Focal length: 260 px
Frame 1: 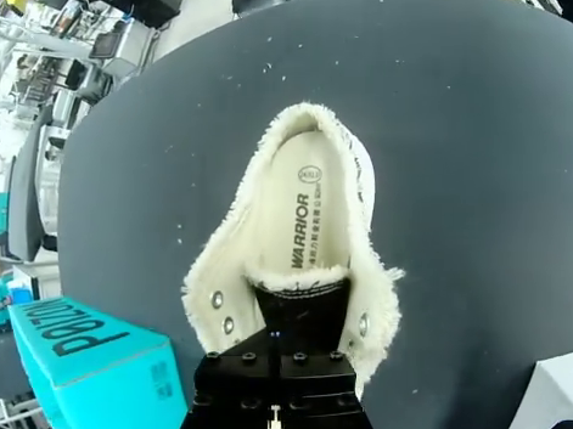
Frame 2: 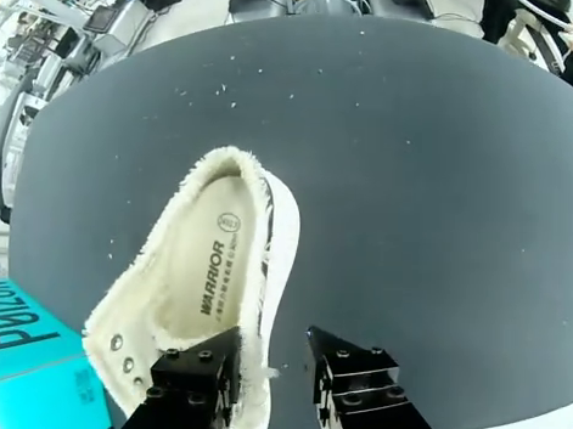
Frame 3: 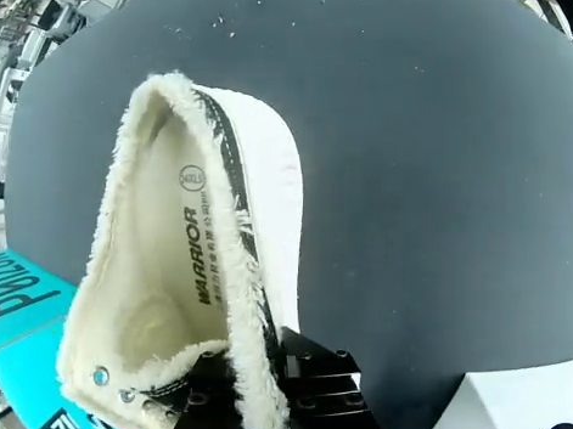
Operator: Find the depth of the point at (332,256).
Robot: 16.6 cm
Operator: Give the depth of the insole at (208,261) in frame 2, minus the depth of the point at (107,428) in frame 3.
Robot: -3.2 cm
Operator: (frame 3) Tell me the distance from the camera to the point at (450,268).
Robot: 14.9 cm
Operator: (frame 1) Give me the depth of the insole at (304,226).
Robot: 16.9 cm
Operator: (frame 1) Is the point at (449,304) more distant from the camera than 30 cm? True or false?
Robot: false
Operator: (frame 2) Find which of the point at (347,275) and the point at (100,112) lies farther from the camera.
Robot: the point at (100,112)
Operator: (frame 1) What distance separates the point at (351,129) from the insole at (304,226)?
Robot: 8.5 cm
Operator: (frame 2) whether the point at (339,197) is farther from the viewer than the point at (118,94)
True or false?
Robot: false
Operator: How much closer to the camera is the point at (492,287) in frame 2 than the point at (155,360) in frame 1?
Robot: 7.9 cm
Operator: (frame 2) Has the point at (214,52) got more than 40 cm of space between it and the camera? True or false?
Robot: false
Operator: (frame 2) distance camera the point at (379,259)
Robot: 16.2 cm
